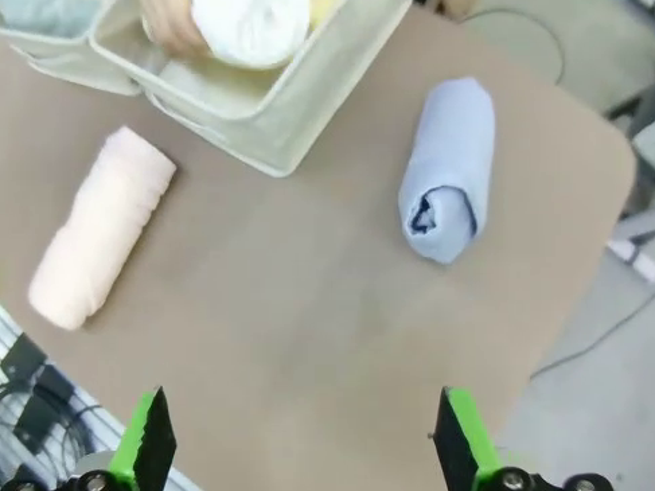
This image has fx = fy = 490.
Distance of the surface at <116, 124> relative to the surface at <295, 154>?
About 236 mm apart.
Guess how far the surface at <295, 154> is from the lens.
The surface at <295, 154> sits about 497 mm away.
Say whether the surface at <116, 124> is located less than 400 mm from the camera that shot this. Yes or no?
No.
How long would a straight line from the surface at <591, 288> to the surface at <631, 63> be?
Roughly 809 mm in a straight line.
